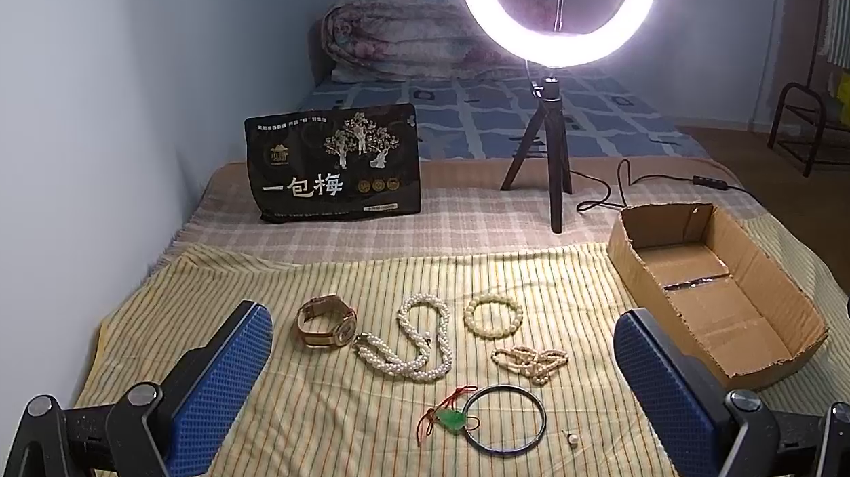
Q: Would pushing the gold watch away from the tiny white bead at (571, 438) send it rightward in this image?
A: No
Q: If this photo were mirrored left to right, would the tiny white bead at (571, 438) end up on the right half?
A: No
